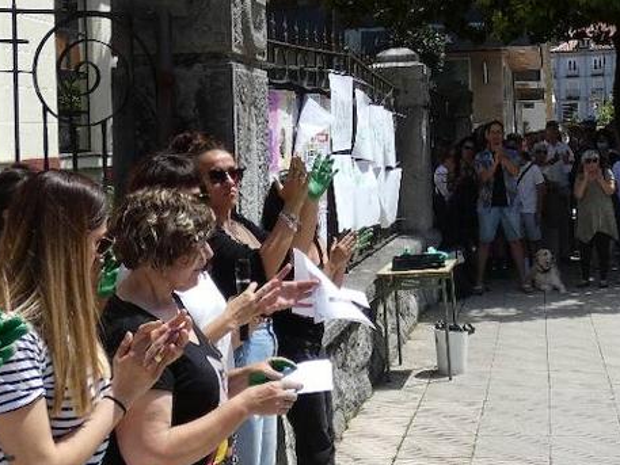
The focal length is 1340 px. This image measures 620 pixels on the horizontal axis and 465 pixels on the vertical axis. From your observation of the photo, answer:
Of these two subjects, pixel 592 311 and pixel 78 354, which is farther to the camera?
pixel 592 311

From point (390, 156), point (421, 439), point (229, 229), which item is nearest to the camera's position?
point (229, 229)

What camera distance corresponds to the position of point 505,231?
1548cm

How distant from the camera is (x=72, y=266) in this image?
10.5ft

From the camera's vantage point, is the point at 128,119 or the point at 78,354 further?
the point at 128,119

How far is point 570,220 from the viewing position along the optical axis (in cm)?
1660

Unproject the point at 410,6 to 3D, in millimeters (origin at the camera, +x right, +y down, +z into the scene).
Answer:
(1330, -2994, 17726)

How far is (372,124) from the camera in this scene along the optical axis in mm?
10679

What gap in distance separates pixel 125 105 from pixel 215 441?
2.97 m

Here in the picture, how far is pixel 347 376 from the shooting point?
8569 mm

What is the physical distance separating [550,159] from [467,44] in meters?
20.2

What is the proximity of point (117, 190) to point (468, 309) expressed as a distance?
8402 millimetres

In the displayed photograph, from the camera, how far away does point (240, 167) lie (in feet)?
19.0

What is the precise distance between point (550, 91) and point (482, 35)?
34.7 metres

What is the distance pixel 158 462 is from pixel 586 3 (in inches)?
496

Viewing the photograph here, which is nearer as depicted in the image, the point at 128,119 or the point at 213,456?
the point at 213,456

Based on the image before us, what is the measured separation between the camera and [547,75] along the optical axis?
50.2 meters

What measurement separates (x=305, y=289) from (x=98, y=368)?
1037mm

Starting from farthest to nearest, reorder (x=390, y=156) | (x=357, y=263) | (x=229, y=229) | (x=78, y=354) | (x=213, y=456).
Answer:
(x=390, y=156) → (x=357, y=263) → (x=229, y=229) → (x=213, y=456) → (x=78, y=354)

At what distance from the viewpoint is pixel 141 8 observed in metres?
6.04

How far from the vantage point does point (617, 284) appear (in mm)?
15649

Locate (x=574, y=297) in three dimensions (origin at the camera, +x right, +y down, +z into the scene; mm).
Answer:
(2927, 722, 14668)

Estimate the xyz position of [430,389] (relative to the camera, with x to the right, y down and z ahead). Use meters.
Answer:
(0.89, 1.16, 9.86)
